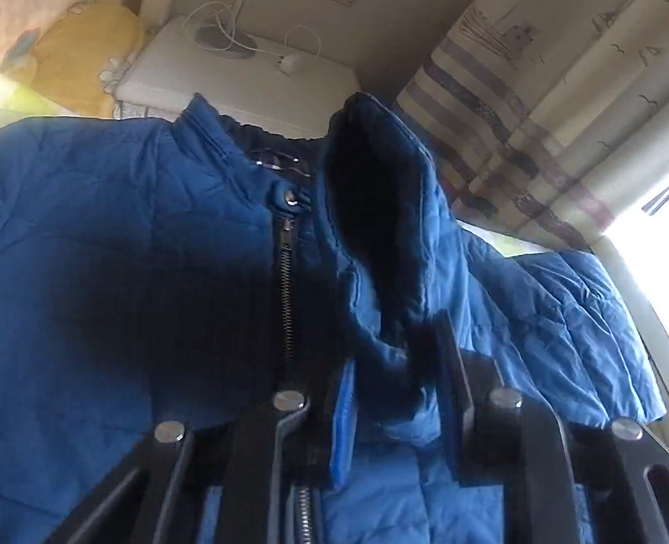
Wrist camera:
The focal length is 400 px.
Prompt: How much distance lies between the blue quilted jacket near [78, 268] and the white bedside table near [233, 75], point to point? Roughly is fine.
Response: 63 cm

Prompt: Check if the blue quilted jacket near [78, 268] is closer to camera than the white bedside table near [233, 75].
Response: yes

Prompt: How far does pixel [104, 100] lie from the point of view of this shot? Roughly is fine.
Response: 55 cm

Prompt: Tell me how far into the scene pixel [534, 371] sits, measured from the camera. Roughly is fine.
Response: 21 cm

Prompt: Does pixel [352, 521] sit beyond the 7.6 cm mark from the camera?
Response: yes

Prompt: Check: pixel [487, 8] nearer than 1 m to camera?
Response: yes

